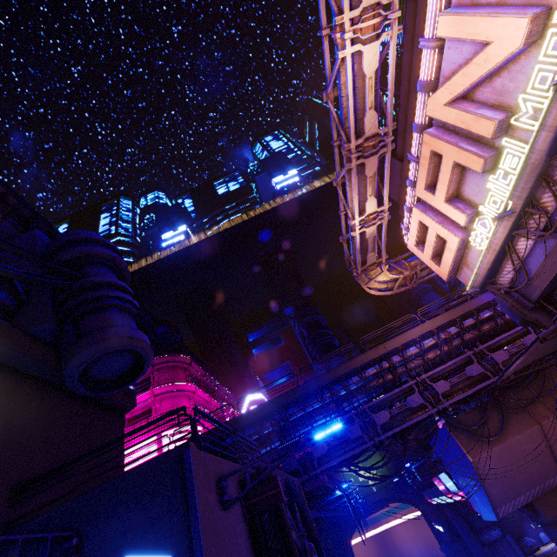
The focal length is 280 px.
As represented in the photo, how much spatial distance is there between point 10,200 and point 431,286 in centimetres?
6984

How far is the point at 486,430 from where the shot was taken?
68.1 ft

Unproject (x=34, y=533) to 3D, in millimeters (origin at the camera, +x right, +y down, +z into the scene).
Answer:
(-5081, 5299, 5797)

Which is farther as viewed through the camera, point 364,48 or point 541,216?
point 364,48

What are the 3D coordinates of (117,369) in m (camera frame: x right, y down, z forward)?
(-5.58, 3.16, 9.67)

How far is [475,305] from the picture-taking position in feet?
70.3

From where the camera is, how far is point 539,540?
38156 millimetres

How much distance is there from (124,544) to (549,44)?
15.8m

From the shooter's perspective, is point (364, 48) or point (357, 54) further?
point (357, 54)

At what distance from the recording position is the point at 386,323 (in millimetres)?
78375

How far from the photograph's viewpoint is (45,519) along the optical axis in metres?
5.91

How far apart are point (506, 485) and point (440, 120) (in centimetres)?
2513

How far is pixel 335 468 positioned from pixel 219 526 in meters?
17.0

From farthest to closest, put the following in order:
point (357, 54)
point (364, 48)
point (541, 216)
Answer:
point (357, 54) > point (364, 48) > point (541, 216)

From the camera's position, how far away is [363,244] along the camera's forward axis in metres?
21.1

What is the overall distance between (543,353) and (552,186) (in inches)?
251

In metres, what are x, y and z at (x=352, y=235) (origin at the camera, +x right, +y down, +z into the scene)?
(5.04, -2.92, 18.88)

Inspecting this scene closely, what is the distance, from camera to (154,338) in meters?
41.9

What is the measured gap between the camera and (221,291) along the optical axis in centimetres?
7988

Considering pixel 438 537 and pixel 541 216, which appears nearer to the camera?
pixel 541 216

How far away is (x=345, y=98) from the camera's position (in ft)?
43.2

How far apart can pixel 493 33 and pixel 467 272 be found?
33.6 feet

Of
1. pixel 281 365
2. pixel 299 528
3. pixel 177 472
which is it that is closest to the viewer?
pixel 177 472
